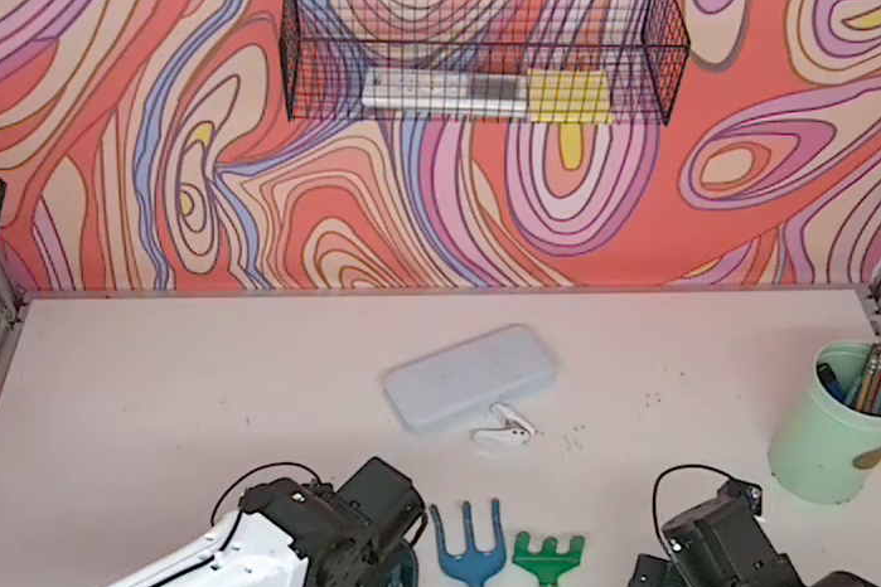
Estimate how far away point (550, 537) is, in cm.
96.0
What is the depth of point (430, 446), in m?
1.07
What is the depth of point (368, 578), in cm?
78.5
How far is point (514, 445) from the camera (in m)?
1.07
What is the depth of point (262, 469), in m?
0.81
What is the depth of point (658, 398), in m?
1.12
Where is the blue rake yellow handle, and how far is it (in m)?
(480, 568), 0.972 m
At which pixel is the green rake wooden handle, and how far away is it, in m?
(550, 564), 0.974 m
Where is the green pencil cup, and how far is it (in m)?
(840, 423), 0.927 m
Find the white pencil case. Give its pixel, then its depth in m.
(458, 381), 1.121 m
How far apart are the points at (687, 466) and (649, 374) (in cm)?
45.2
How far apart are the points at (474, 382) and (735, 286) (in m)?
0.42
